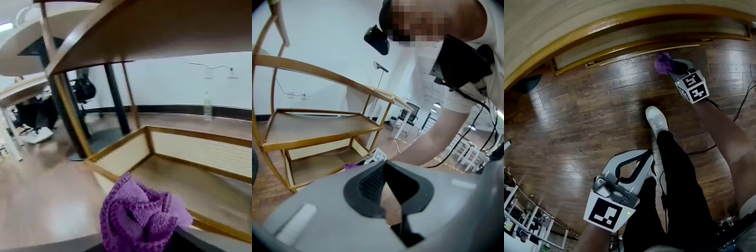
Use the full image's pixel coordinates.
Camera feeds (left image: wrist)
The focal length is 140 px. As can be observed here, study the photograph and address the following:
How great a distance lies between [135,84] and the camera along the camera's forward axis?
161.6 centimetres

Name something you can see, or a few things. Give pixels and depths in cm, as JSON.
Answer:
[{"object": "purple knitted cloth", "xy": [140, 216], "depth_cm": 7.5}, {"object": "slatted bottom tier", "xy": [250, 164], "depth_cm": 25.9}]

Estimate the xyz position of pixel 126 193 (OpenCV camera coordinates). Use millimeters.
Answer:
(-1, 46, 87)

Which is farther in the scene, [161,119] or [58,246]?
[161,119]

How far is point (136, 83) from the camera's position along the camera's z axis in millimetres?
1593

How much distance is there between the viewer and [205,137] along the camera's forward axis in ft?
1.180

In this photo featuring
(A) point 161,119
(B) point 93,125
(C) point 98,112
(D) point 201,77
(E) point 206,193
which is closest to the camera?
(E) point 206,193

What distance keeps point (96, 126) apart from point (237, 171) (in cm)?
151.5

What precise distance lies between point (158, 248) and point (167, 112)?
138.9cm

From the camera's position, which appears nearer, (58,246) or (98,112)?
(58,246)

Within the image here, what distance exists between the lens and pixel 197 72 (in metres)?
1.013

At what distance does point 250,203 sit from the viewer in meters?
0.216

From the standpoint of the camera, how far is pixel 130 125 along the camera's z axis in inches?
49.11

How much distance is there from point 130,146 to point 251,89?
0.933 m

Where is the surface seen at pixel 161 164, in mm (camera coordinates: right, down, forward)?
(135, 146, 497)

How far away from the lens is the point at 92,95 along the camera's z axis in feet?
6.884

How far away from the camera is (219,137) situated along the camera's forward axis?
325 millimetres

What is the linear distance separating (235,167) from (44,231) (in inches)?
27.51
